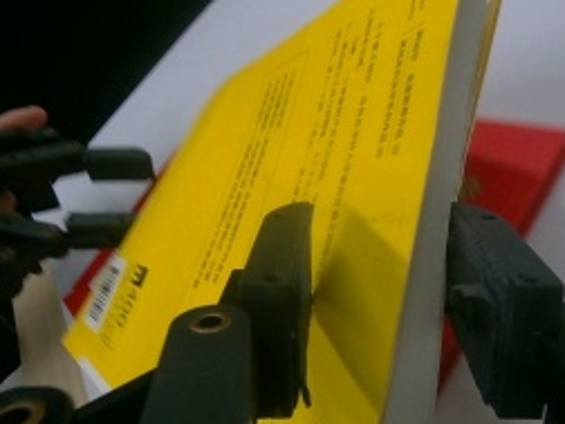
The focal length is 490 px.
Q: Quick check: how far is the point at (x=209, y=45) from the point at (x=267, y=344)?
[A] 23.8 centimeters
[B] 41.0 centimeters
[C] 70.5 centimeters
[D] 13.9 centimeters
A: B
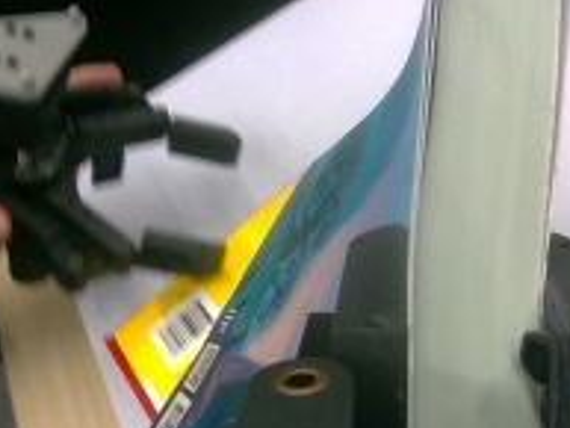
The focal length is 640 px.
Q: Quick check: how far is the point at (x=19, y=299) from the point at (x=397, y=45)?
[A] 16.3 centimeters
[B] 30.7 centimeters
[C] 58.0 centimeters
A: B
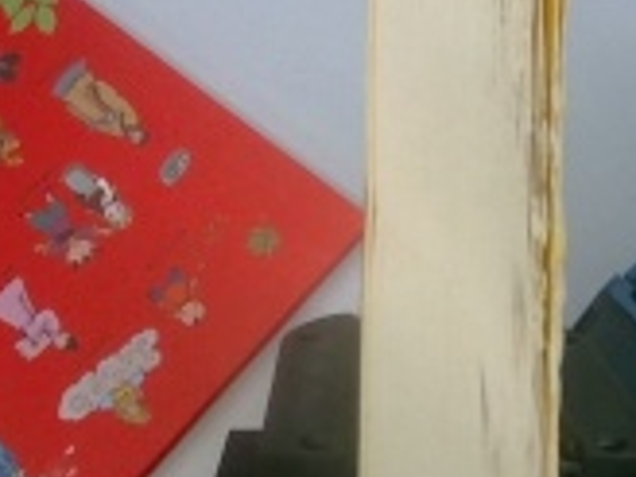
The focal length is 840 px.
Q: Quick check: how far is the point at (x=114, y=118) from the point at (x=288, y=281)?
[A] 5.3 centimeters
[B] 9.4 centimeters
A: B
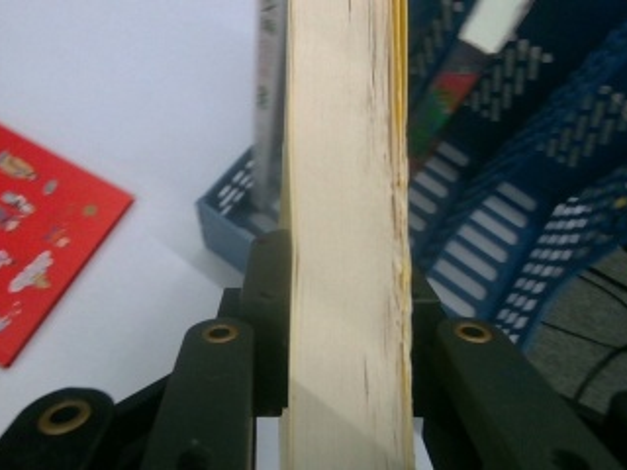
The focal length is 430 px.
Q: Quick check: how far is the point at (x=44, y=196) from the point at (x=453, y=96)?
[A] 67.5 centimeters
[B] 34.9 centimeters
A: B
